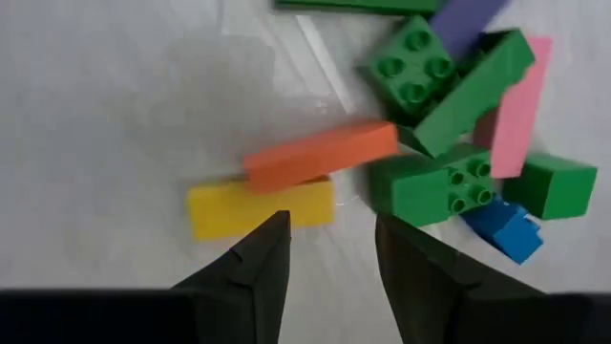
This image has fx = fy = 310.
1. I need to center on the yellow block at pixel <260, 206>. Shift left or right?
left
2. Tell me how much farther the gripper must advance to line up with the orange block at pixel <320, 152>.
0.042m along the approach axis.
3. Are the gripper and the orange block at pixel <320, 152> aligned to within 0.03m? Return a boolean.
true
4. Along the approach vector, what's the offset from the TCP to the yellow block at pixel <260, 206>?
The yellow block at pixel <260, 206> is 0.044m ahead.
